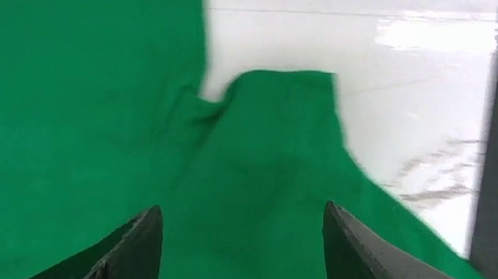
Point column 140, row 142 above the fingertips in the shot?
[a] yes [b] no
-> [a]
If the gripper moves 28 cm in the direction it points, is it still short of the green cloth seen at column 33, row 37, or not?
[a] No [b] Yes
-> [a]
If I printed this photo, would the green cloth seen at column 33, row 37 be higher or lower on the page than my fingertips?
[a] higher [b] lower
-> [a]
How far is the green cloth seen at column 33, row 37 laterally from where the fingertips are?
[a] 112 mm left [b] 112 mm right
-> [a]
